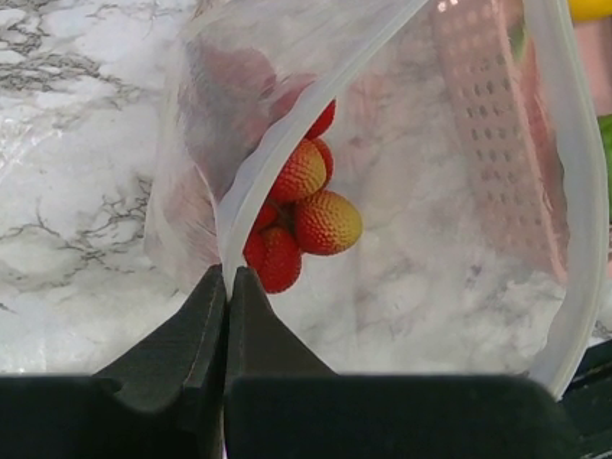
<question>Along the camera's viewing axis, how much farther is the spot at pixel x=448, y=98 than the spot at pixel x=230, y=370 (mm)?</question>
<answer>330 mm</answer>
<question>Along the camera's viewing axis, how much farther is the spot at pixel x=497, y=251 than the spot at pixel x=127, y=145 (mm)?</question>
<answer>92 mm</answer>
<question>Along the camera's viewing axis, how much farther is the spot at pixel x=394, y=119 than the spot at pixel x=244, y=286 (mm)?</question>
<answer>278 mm</answer>
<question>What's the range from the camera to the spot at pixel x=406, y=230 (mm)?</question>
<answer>416 mm</answer>
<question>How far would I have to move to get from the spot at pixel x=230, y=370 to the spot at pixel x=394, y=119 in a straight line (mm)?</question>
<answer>342 mm</answer>
